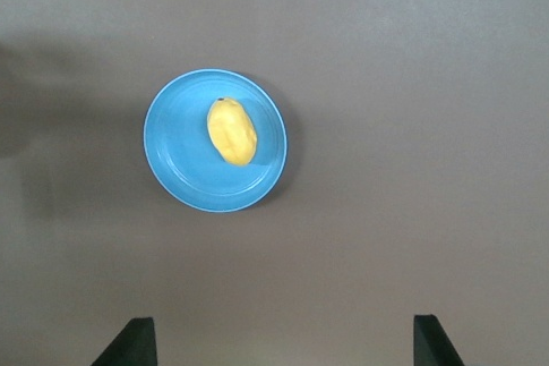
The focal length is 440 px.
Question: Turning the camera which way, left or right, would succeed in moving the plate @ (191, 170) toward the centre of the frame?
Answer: left

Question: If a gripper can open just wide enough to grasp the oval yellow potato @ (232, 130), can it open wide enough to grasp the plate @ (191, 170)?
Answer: no

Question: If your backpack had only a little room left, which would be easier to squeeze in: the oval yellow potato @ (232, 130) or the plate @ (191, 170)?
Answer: the oval yellow potato

